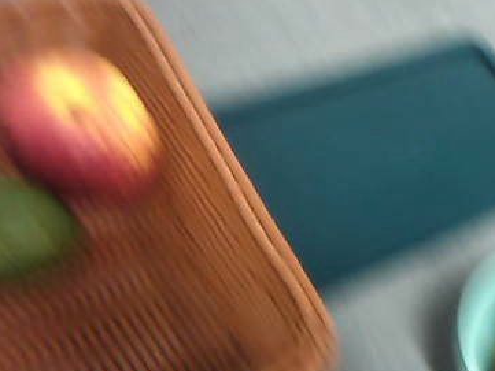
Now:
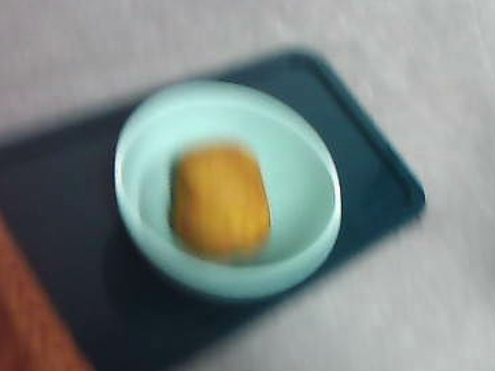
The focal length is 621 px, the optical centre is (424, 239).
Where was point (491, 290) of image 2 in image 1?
out of view
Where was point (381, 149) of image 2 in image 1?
out of view
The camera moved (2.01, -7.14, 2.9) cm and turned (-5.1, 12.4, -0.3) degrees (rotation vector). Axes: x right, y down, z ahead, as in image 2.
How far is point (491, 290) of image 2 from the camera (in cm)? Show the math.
In image 1: out of view, so can't triangulate
Depth by eye ≈ 46.5 cm
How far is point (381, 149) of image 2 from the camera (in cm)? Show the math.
In image 1: out of view, so can't triangulate
Depth by eye ≈ 47.5 cm
